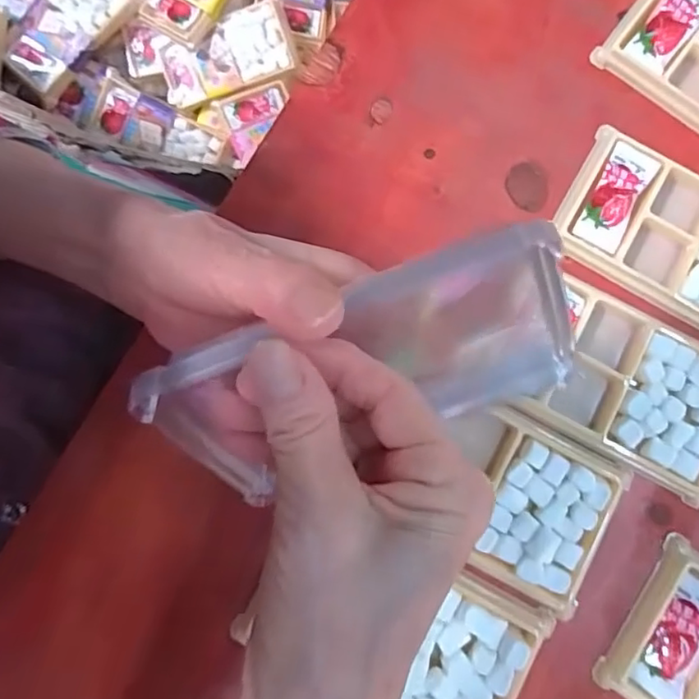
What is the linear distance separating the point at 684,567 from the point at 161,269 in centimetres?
27.7

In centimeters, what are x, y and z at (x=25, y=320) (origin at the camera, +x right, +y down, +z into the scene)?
(-18.8, -2.1, 38.2)

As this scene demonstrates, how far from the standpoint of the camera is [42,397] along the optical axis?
379 mm

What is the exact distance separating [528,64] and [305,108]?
0.434ft

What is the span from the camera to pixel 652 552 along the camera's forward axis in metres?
0.29

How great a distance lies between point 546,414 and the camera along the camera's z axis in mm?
293

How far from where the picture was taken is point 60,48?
58.7 centimetres

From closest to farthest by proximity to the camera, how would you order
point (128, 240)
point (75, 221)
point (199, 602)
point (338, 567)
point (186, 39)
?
point (338, 567) → point (128, 240) → point (75, 221) → point (199, 602) → point (186, 39)

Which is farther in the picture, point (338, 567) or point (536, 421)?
point (536, 421)

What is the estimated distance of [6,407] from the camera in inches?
14.26

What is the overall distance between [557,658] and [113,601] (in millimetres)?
219

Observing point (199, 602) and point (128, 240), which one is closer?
point (128, 240)

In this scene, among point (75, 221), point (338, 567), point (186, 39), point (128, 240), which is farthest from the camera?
point (186, 39)

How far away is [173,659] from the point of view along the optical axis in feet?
1.04

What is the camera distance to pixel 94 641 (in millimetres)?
322

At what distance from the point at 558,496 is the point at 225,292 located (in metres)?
0.19

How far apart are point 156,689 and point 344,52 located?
1.121 feet

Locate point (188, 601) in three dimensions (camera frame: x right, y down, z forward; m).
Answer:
(-0.074, 0.119, 0.318)

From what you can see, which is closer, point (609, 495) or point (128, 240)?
point (128, 240)

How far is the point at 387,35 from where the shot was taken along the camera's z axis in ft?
1.07

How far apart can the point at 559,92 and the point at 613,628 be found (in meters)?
0.29

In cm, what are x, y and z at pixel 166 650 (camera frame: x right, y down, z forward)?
(-8.3, 14.0, 31.7)

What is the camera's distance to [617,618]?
0.29 meters
